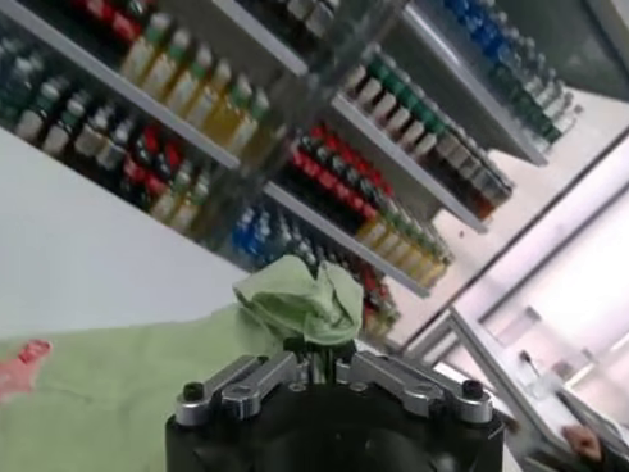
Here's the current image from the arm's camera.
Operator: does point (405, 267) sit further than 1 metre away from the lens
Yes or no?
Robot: Yes
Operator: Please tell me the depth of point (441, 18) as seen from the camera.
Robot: Around 1.40 metres
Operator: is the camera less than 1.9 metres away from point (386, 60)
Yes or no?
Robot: Yes
